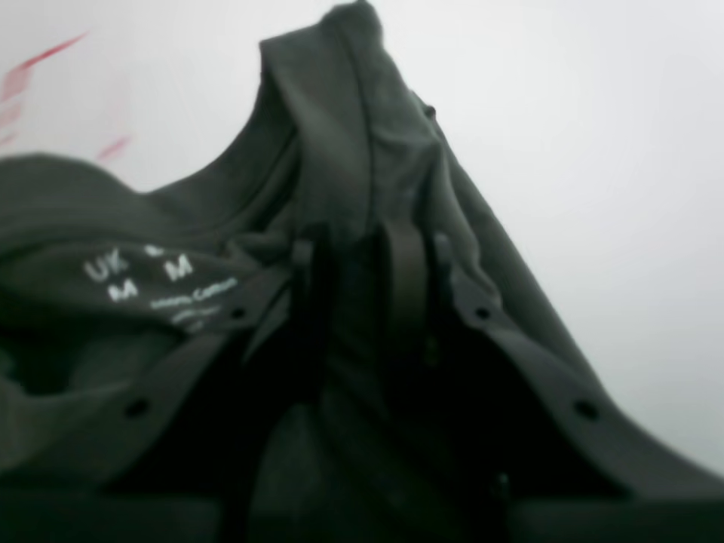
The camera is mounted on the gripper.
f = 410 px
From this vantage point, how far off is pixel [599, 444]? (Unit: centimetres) 5.5 centimetres
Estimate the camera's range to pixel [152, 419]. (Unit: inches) 2.3 inches
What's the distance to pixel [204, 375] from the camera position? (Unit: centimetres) 6.7 centimetres
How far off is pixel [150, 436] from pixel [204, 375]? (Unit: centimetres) 1.3 centimetres
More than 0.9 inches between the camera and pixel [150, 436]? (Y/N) Y
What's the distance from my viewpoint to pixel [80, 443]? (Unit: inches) 2.1 inches
